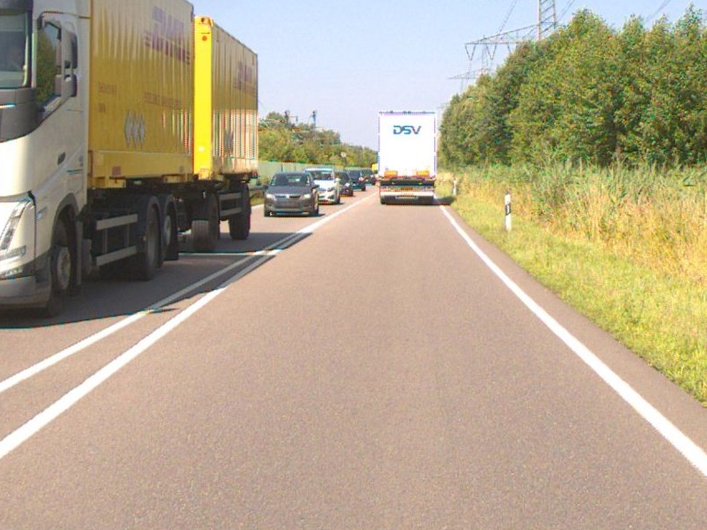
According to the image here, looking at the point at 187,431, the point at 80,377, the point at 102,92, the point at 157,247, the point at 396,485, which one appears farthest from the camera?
the point at 157,247

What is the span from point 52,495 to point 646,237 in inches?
658

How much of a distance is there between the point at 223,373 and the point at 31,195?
4475mm

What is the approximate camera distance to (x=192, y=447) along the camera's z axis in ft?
26.5

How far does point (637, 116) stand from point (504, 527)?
1645 inches

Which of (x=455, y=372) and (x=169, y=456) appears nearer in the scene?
(x=169, y=456)

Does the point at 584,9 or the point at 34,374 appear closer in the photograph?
the point at 34,374

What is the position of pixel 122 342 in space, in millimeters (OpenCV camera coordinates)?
(-2046, 650, 12932)

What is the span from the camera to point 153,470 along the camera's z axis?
750cm

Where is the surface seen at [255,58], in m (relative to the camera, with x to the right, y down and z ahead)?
(-2.21, -4.43, 32.17)

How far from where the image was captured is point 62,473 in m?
7.42

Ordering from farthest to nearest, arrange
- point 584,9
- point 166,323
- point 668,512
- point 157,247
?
1. point 584,9
2. point 157,247
3. point 166,323
4. point 668,512

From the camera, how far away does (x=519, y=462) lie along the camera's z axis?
762cm

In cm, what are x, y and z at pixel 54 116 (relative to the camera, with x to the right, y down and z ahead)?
(-305, -145, 1476)

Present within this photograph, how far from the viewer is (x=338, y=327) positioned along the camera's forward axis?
14.1 meters

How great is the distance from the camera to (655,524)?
637 cm

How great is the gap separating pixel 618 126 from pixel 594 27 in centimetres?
1279

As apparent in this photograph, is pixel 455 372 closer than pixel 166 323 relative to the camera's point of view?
Yes

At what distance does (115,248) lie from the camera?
2026 cm

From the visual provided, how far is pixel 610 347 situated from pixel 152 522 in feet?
22.3

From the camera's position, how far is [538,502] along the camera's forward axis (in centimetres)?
668

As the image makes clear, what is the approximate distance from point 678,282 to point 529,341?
637 centimetres

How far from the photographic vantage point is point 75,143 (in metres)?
15.3
